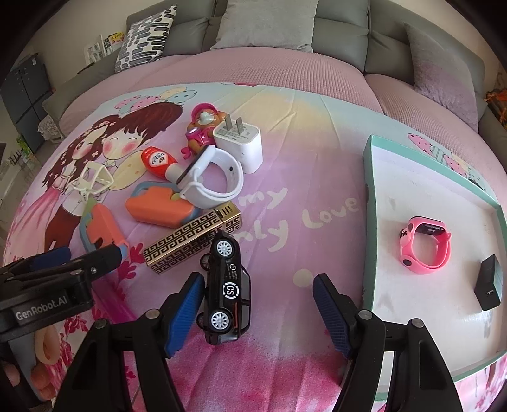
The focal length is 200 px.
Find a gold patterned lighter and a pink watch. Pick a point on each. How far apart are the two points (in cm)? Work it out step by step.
Gold patterned lighter: at (196, 235), depth ≈ 13.4 cm
Pink watch: at (421, 225), depth ≈ 12.6 cm
Offset across the image ≈ 18.8 cm
Depth offset = 13.4 − 12.6 = 0.8 cm
Straight-line distance = √(offset across the image² + depth offset²) = √(18.8² + 0.8²) = 18.8 cm
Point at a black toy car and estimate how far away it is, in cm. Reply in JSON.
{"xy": [224, 319], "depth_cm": 9.0}
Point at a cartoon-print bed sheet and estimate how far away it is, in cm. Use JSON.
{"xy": [303, 205], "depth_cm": 16.3}
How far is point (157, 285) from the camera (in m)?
0.131
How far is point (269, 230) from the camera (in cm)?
15.4
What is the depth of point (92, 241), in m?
0.127
